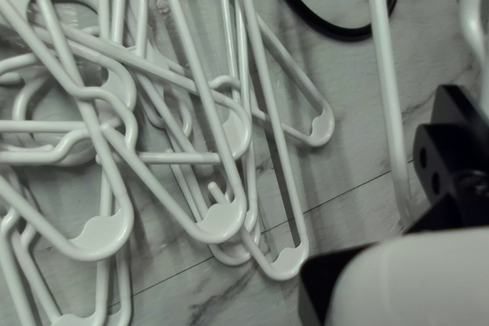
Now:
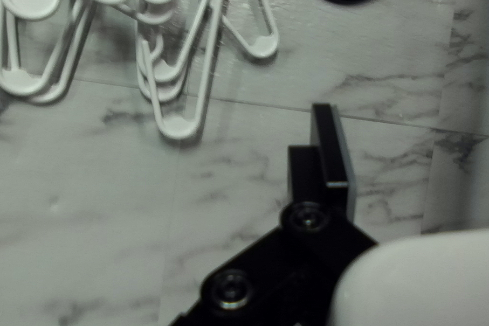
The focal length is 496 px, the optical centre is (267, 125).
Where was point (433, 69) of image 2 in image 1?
[462, 65]
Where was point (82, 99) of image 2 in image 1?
[157, 313]
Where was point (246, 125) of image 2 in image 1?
[334, 227]
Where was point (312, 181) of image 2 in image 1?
on the gripper
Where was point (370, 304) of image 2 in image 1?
on the gripper
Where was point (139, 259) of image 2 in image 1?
out of view
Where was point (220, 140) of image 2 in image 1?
hidden
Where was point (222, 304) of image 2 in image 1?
on the gripper
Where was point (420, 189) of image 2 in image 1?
out of view
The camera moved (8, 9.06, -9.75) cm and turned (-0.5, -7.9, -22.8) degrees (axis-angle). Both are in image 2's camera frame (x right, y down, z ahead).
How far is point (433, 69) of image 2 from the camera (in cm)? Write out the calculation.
In image 1: (462, 65)
Lens distortion: small
Without the rotation = (462, 65) rotated by (0.5, 7.9, 22.8) degrees = (554, 156)
Shift in x = 554 − 433 = 121 px
Pixels from centre = 554 − 267 = 287 px
Depth = (focal length × move right − pixels from centre × move ahead) / shift = (496 × 8 − 287 × (-9.75)) / 121 = (3968 − (-2798.25)) / 121 = 6766.25 / 121 = 55.9 cm
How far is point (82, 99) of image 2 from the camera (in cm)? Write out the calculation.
In image 1: (157, 313)
Lens distortion: small
Without the rotation = (157, 313) rotated by (0.5, 7.9, 22.8) degrees = (165, 260)
Shift in y = 260 − 99 = 161 px
Pixels from centre = 260 − 125 = 135 px
Depth = (focal length × move down − pixels from centre × move ahead) / shift = (496 × 9.06 − 135 × (-9.75)) / 161 = (4493.76 − (-1316.25)) / 161 = 5810.01 / 161 = 36.1 cm
